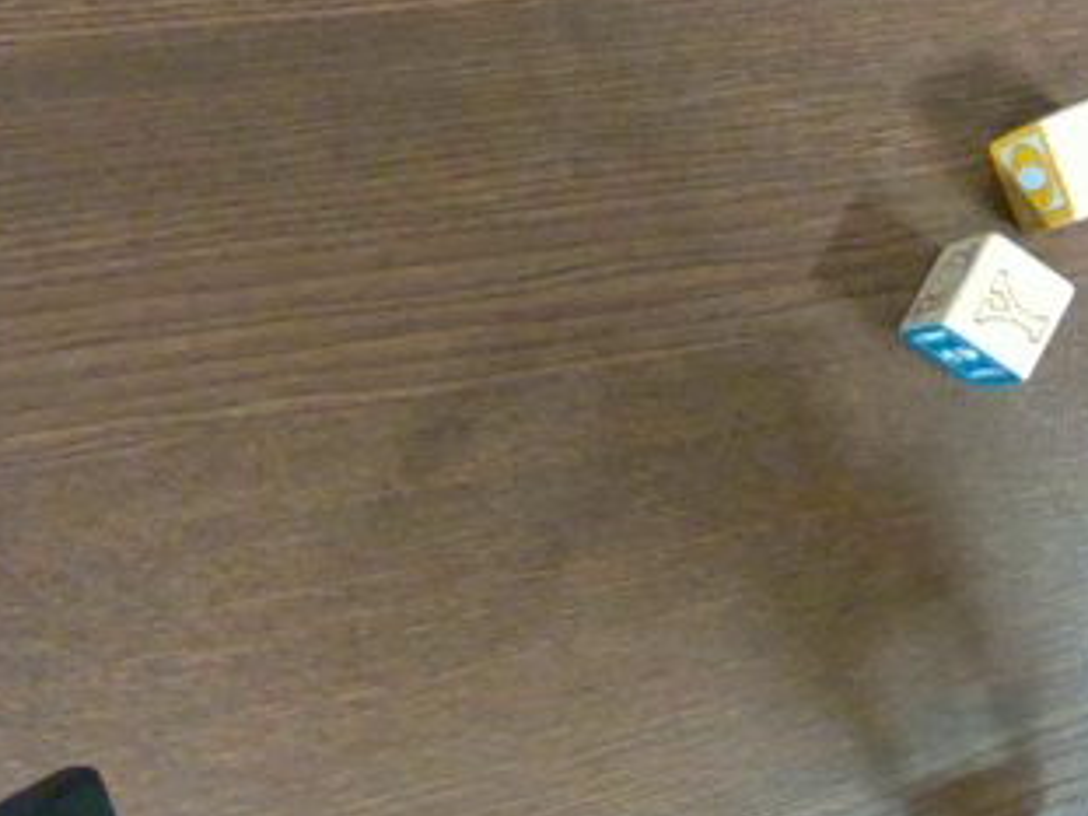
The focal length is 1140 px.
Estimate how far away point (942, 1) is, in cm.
34.3
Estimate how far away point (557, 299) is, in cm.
31.5
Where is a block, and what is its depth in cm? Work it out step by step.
Location: (991, 299)
Endpoints: (951, 373), (1022, 248)
Span in pixels = √((1022 − 951)² + (373 − 248)²) = 144 px
True span ≈ 4.0 cm
Depth = focal length × true span / span in pixels = 1140 × 4.0 / 144 = 31.7 cm
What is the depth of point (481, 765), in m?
0.308
